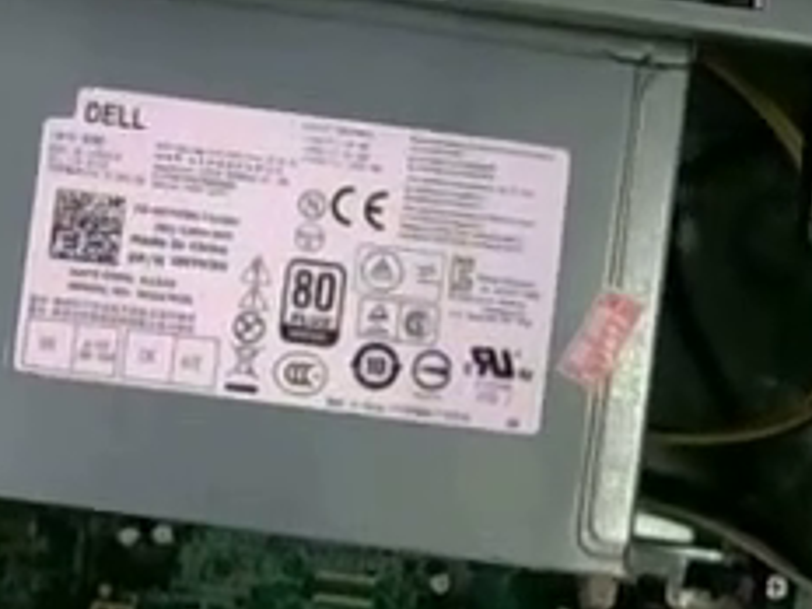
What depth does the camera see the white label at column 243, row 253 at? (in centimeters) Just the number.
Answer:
20.3
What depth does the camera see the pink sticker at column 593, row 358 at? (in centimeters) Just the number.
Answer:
20.4
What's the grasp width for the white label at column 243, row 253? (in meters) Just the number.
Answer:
0.042
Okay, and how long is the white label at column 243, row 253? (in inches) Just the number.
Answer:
3.0
